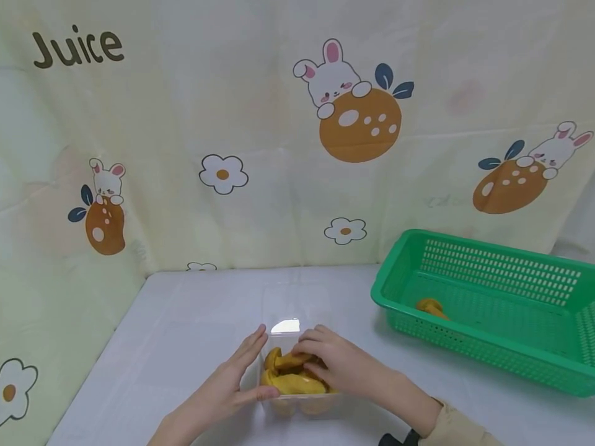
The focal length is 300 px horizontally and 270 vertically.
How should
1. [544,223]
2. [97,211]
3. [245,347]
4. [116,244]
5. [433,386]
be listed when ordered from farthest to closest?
[544,223], [116,244], [97,211], [433,386], [245,347]

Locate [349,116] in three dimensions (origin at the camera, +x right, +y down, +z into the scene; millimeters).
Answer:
(82, -190, 492)

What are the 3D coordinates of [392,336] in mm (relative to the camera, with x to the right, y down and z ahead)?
(171, 228, 564)

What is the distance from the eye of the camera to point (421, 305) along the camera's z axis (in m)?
0.580

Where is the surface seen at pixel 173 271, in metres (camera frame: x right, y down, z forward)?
(-0.318, 0.137, 0.759)

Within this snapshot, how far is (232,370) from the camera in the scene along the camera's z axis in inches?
15.74

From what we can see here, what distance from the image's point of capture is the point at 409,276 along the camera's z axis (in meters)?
0.690

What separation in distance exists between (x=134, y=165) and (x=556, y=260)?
81.2cm

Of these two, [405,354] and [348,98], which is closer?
[348,98]

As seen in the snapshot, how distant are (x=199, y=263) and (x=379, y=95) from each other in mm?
565

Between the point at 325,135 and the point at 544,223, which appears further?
the point at 544,223

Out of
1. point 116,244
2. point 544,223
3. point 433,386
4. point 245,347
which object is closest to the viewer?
point 245,347

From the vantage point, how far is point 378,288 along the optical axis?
0.540m

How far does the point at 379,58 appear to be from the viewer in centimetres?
44.9

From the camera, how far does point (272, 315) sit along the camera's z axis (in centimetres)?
62.2

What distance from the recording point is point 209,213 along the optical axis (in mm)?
622

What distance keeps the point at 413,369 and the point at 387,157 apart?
40.0 cm

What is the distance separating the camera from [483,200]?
63.6 cm

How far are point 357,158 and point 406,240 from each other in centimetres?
23.4

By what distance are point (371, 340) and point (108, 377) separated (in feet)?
1.546

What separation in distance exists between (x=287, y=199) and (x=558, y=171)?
1.658 feet

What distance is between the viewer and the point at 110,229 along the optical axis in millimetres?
582

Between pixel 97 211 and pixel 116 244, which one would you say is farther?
pixel 116 244
